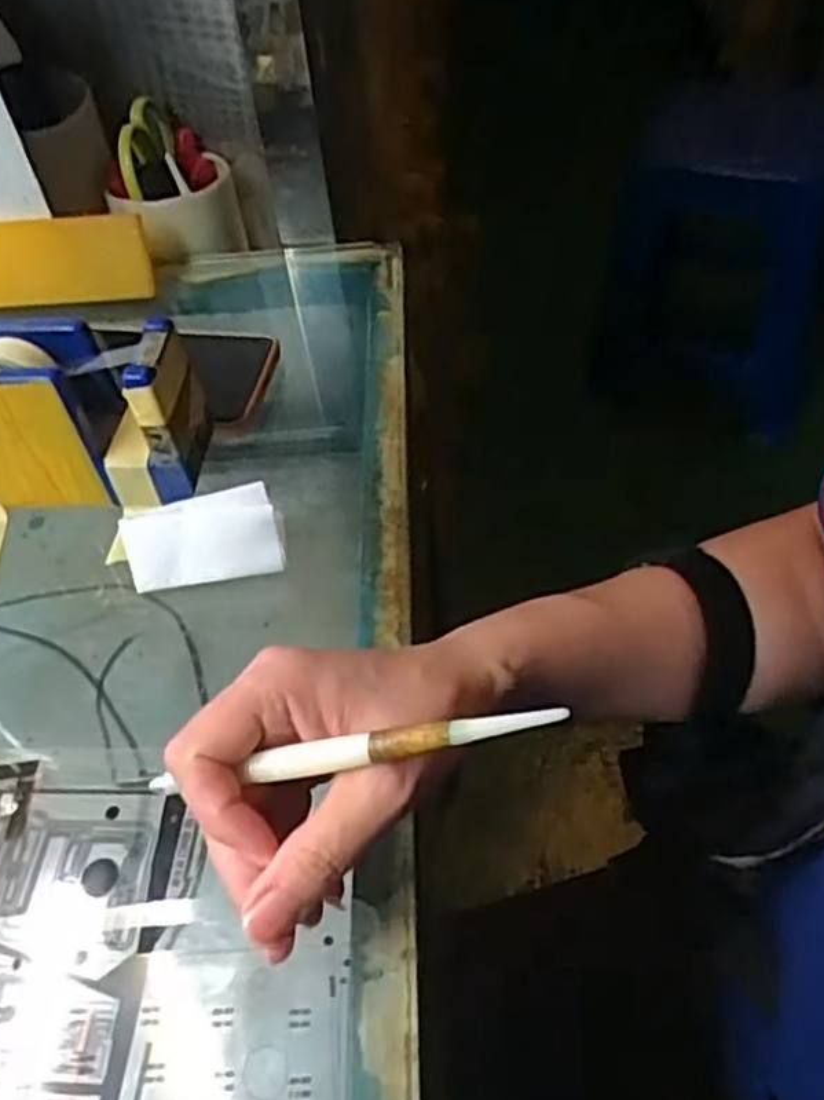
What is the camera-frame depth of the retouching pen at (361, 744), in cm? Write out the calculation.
Edge pixels: (148, 787), (568, 718)
True span across the view ≈ 13.1 cm
Apparent span = √((568 − 148)² + (787 − 718)²) = 426 px
Focal length ≈ 870 px
Distance from the camera = focal length × true span ÷ apparent span = 870 × 13.1 ÷ 426 = 26.8 cm
